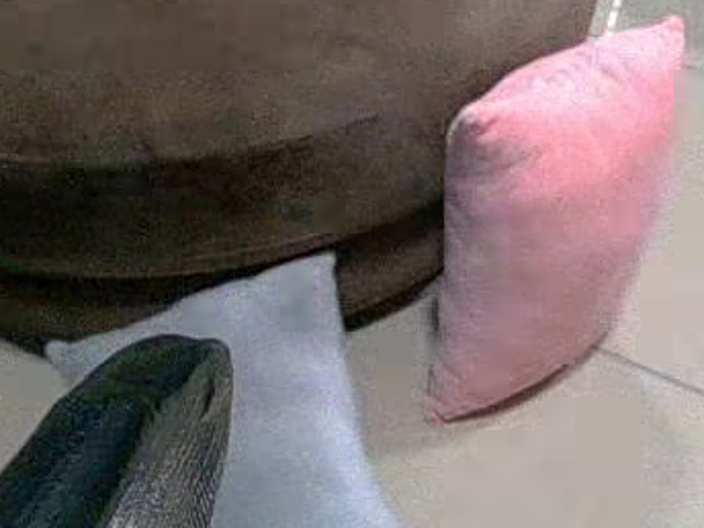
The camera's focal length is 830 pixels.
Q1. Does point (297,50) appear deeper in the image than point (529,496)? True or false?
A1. False

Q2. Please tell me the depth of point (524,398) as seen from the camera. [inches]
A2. 34.6

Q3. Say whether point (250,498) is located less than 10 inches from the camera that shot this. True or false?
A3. False

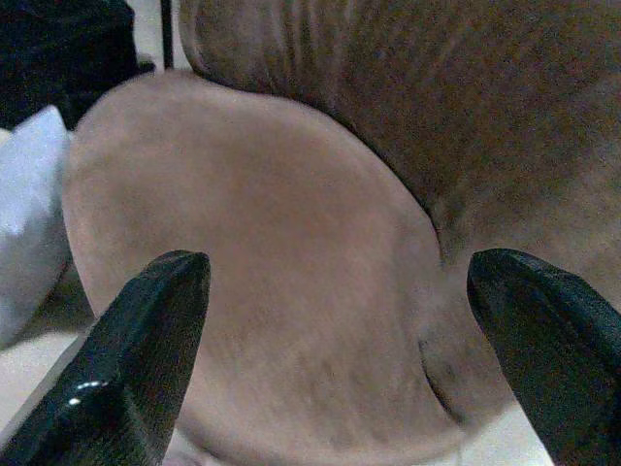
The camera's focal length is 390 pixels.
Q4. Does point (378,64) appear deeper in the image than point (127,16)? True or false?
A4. False

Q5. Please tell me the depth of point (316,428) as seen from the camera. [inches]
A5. 16.2

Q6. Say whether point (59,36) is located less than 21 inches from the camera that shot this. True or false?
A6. False

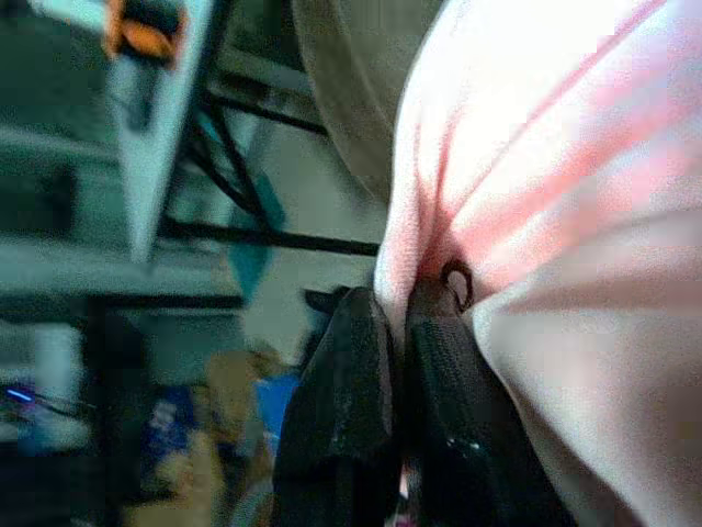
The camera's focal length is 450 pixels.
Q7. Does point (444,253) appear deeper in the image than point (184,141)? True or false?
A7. False

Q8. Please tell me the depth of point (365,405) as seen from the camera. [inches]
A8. 2.4

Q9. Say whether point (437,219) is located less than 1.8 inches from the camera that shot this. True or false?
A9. False

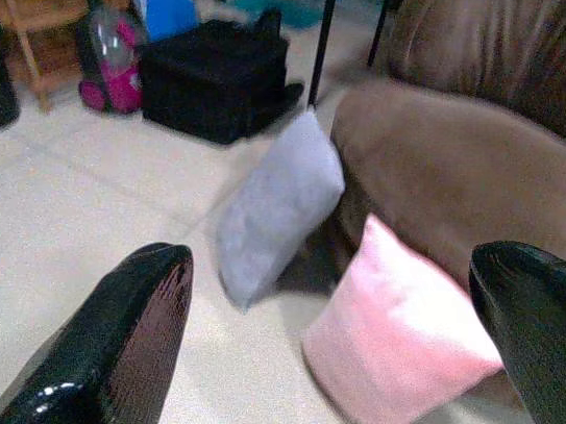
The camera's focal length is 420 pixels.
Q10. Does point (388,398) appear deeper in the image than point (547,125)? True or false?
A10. False

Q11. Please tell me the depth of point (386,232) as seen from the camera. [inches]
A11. 25.0

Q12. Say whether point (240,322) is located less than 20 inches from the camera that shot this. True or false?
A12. False

